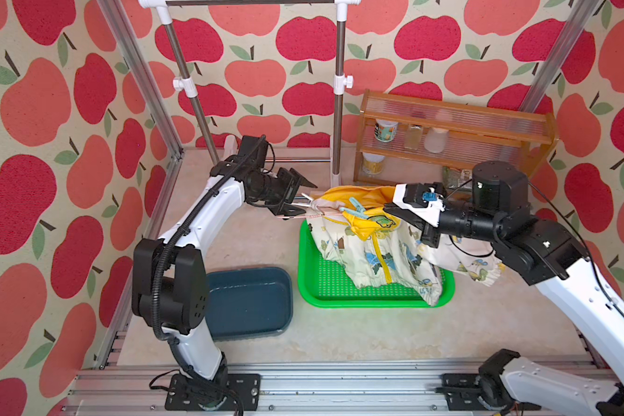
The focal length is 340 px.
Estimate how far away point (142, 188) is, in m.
1.049
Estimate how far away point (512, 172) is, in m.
0.477
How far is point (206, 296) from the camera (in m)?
0.518
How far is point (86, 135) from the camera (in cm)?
80.0
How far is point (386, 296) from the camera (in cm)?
89.5
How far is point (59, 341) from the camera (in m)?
0.715
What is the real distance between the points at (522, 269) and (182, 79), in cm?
78.3
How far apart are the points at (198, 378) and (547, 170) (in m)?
1.046
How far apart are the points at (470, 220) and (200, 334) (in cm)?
48.3
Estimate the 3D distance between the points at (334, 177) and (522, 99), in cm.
65.6
